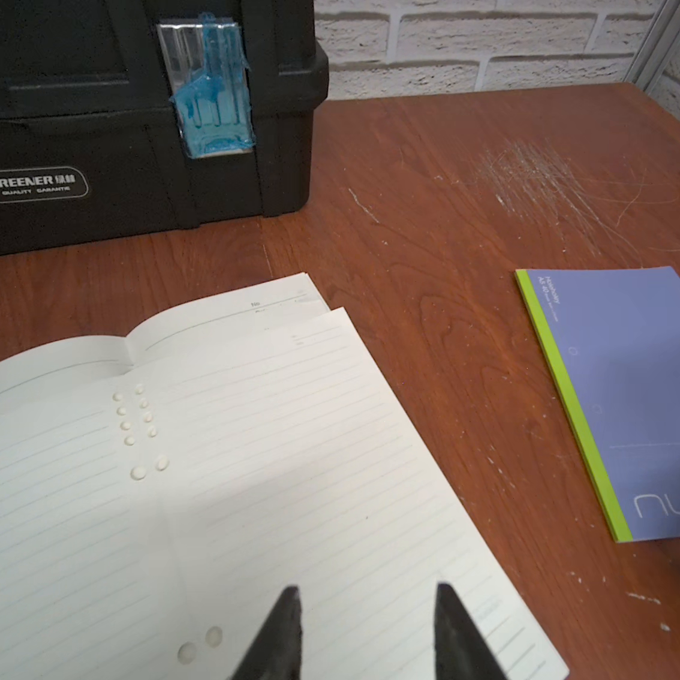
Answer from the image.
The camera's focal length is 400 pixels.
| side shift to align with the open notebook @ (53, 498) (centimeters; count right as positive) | -17 |
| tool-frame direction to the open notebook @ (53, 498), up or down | down |
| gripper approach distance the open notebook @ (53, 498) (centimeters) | 10 |
